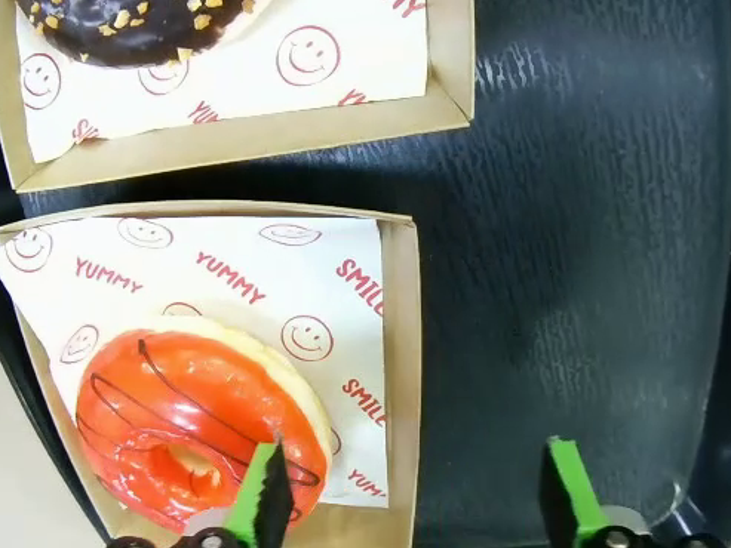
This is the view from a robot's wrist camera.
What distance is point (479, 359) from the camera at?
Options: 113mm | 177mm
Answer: 177mm
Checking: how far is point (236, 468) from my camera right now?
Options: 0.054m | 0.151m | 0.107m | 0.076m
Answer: 0.151m
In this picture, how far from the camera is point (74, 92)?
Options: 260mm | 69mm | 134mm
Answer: 134mm
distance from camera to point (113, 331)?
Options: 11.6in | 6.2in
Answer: 6.2in
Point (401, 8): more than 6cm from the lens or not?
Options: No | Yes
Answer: Yes
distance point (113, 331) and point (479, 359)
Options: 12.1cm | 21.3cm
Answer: 12.1cm
